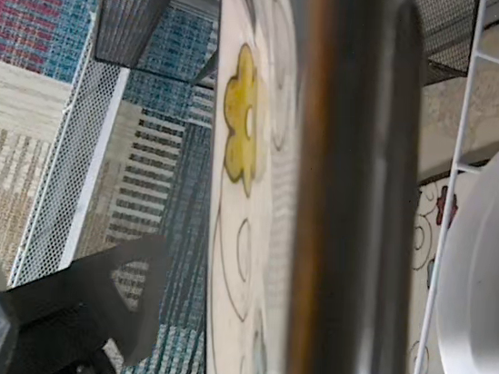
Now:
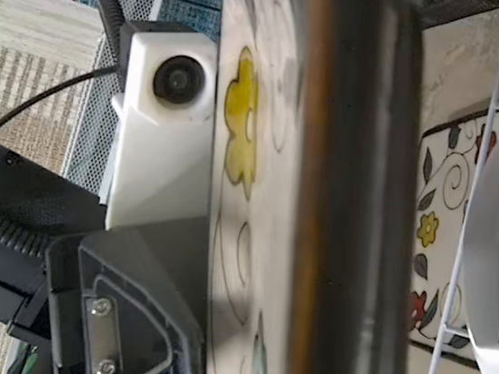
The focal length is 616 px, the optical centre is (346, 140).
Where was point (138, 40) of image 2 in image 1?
moved
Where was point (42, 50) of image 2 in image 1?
[4, 122]
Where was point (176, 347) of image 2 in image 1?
moved
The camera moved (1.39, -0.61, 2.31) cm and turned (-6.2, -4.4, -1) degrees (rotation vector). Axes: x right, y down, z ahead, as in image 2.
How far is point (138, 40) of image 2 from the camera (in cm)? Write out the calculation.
Same point in image 1: it moved, so can't triangulate
Estimated depth ≈ 23.7 cm
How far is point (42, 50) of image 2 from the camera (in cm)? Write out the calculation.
Same point in image 1: (4, 122)
Lens distortion: small, but non-square pixels can throw off triangulation
Estimated depth ≈ 75.4 cm
